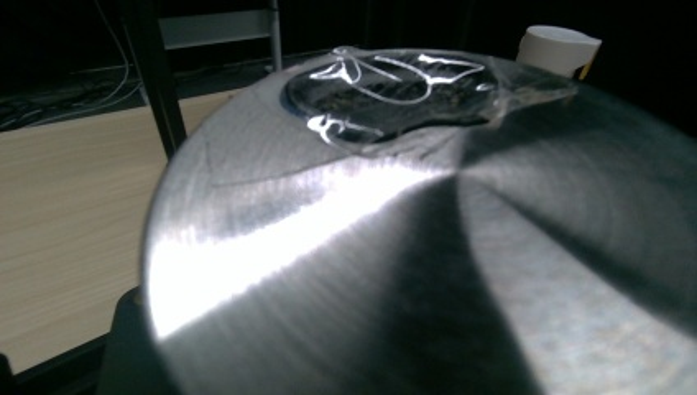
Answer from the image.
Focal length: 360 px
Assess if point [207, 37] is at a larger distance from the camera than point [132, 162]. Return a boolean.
true

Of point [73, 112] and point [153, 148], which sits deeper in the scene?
point [73, 112]

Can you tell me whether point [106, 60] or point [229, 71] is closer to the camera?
point [106, 60]

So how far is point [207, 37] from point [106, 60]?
around 0.58 m

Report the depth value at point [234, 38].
around 2.05 m

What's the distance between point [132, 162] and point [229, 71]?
around 2.20 m

